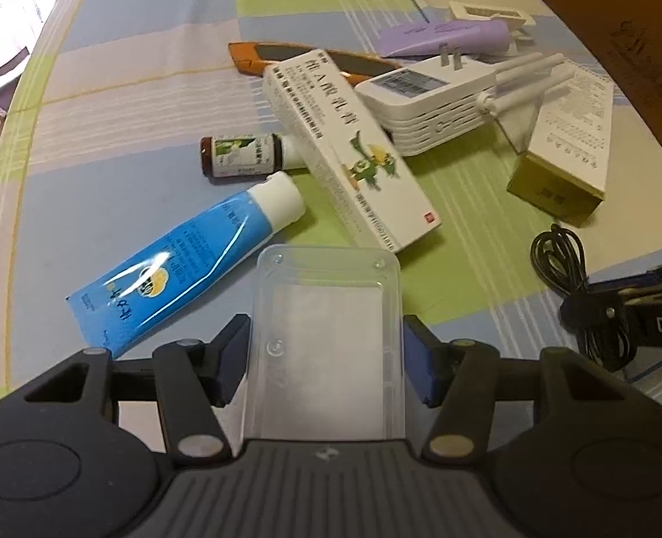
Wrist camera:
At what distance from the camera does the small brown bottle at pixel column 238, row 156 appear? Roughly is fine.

Roughly 23 cm.

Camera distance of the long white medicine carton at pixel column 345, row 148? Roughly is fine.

22 cm.

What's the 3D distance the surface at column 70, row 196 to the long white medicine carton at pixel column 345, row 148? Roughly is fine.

Straight line: 18 cm.

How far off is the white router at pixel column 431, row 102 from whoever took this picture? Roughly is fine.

The depth is 23 cm.

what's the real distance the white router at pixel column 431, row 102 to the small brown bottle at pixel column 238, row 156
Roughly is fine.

Somewhere around 11 cm.

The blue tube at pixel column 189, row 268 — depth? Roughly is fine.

It's 21 cm away.

